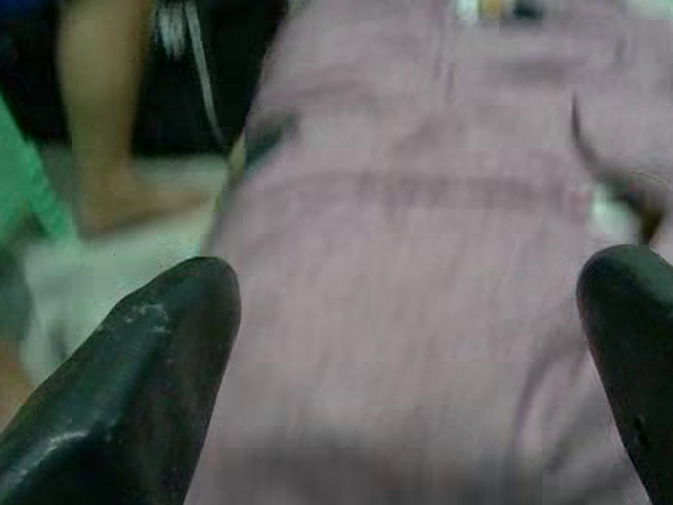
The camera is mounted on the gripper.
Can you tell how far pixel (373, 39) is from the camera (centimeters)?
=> Depth: 52.3 cm.
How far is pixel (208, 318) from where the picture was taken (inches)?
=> The depth is 3.4 in.
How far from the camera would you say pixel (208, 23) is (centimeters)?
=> Approximately 97.7 cm.
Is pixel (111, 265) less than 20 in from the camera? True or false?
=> false
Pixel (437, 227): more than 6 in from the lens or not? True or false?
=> true
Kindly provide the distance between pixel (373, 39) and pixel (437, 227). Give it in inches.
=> The distance is about 12.8 in.
